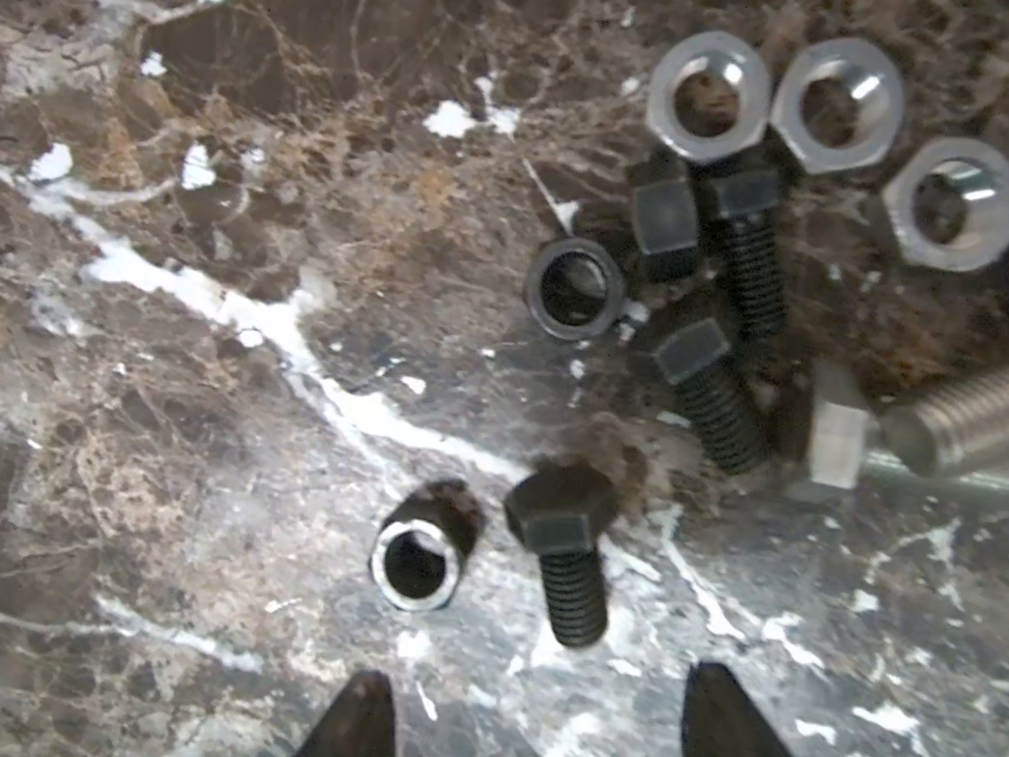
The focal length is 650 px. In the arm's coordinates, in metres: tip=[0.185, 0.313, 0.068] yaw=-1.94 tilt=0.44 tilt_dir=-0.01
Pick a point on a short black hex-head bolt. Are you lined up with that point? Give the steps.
Short black hex-head bolt: pixel (563, 561)
Where the gripper would land: (568, 576)
Offset right in the image ≈ 0.000 m
Offset up in the image ≈ 0.003 m
Image right, in the arm's axes = (cos(yaw), sin(yaw)) = (cos(-1.94), sin(-1.94)) = (-0.361, -0.933)
Image up, in the arm's axes = (-sin(yaw), cos(yaw)) = (0.933, -0.361)
Move = offset right · image right + offset up · image up = 0.000 · (-0.361, -0.933) + 0.003 · (0.933, -0.361) = (0.003, -0.001) m
Goal = tip + move = (0.185, 0.313) + (0.003, -0.001) = (0.188, 0.312) m
Distance to move = √(0.003² + (-0.001)²) = 0.003 m
Lined up (within 0.02 m)? 0.003 < 0.02, so yes
